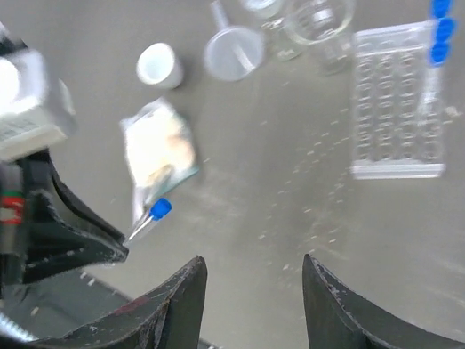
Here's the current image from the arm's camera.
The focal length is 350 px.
Input: How wide must the gripper open to fit around the small white cup near (159, 67)? Reply in plain English.
Output: Somewhere near 5.1 cm.
Input: If you measured from the camera, would the cap near (161, 208) or the small white cup near (159, 67) be closer? Reply in plain English.
Output: Looks like the cap.
